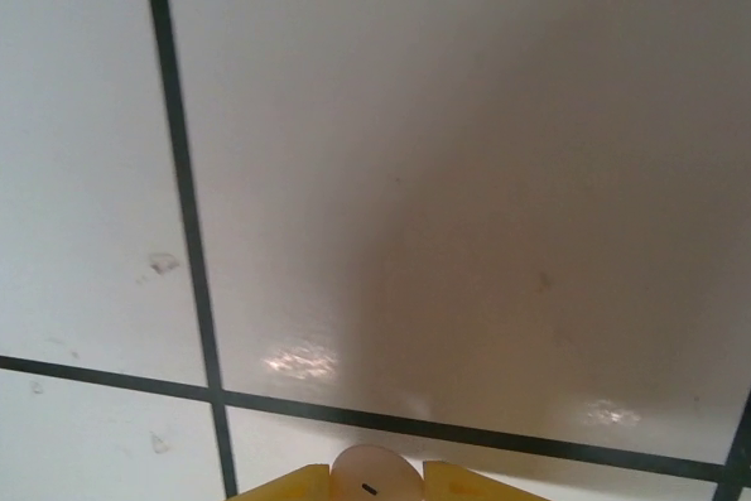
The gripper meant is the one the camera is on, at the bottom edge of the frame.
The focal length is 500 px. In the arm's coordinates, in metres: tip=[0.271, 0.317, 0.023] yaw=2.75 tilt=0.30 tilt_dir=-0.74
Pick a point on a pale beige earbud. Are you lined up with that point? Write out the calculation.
Pale beige earbud: at (375, 486)
Spot straight below the gripper: (376, 492)
Offset right in the image ~ 0.000 m
Offset up in the image ~ 0.001 m
Image right, in the arm's axes = (cos(yaw), sin(yaw)) = (cos(2.75), sin(2.75)) = (-0.924, 0.382)
Image up, in the arm's axes = (-sin(yaw), cos(yaw)) = (-0.382, -0.924)
Move = offset right * image right + offset up * image up = 0.000 * (-0.924, 0.382) + 0.001 * (-0.382, -0.924) = (0.000, -0.001) m
New position = tip + move = (0.271, 0.317) + (0.000, -0.001) = (0.271, 0.316) m
Distance to move = sqrt(0.000**2 + (-0.001)**2) = 0.001 m
Lined up (within 0.02 m)? 0.001 < 0.02, so yes
